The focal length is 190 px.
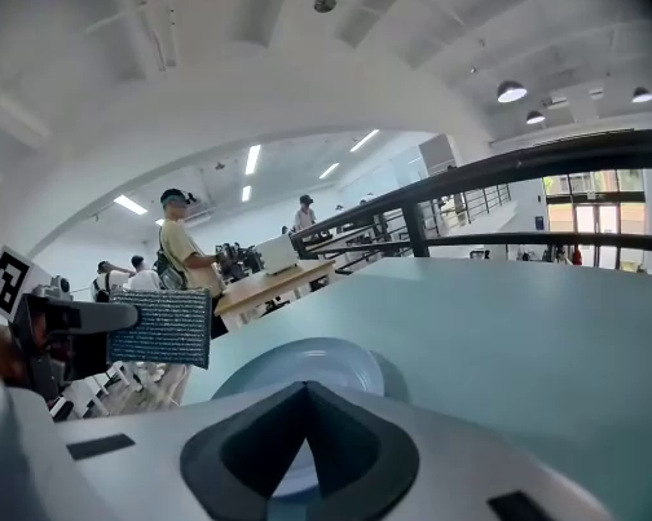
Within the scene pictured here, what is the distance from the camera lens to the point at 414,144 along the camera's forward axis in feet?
15.285

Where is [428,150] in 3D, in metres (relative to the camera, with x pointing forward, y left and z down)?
(4.496, -2.635, -2.847)

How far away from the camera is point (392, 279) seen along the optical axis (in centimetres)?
57.4

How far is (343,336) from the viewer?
0.361 m

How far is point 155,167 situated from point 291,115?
157.0cm

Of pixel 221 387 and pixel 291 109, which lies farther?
pixel 291 109

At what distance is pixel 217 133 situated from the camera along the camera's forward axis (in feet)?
5.486

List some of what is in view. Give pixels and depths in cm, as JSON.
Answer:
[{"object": "plate", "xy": [302, 372], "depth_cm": 27.9}, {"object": "scrubber", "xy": [159, 329], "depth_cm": 15.7}]

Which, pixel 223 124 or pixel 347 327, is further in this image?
pixel 223 124

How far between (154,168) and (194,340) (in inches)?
84.58

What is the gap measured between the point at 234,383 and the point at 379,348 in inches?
9.73

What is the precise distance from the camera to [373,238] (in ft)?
9.374

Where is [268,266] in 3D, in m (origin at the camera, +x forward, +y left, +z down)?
(1.444, 0.438, 0.045)

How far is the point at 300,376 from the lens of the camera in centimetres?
27.4

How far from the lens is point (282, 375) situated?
283 mm

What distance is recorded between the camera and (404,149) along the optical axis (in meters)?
4.911

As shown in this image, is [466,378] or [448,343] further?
[448,343]

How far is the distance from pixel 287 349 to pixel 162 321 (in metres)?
0.215
